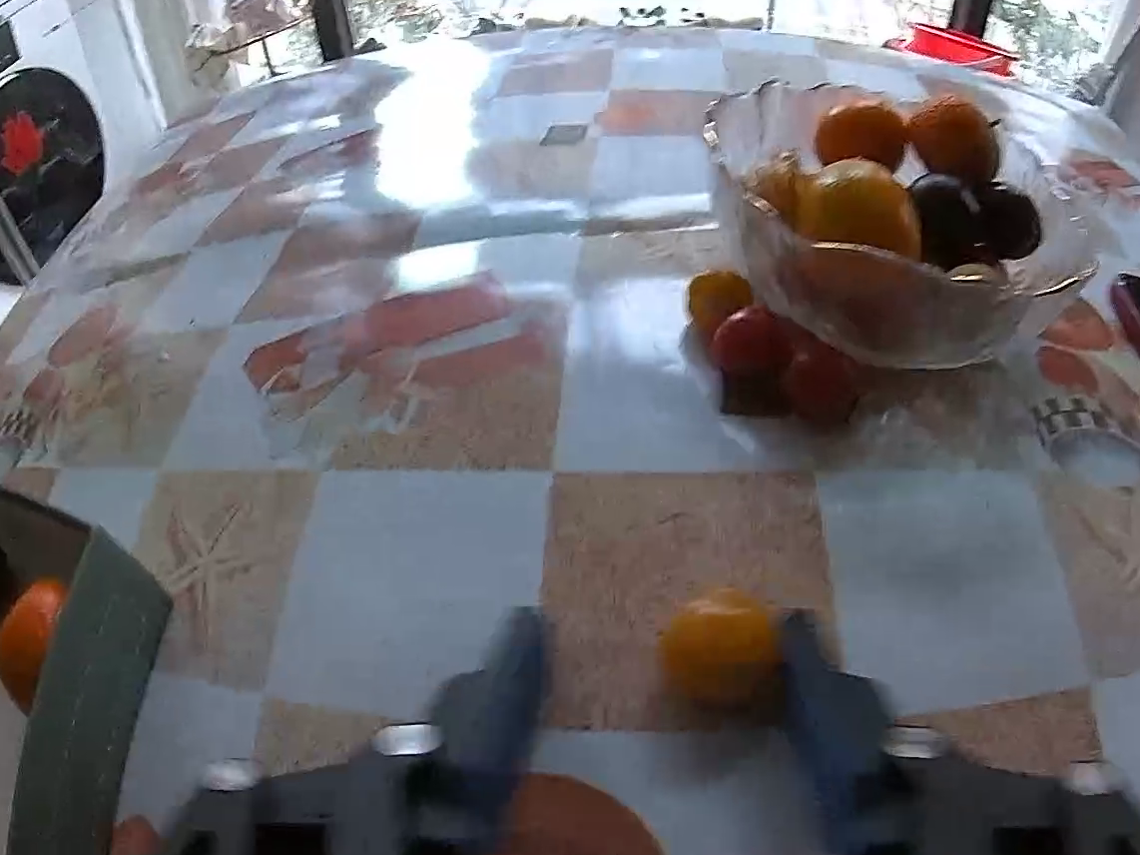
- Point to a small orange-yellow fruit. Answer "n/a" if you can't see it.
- 721,658
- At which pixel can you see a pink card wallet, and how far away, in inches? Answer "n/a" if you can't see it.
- n/a
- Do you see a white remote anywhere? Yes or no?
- no
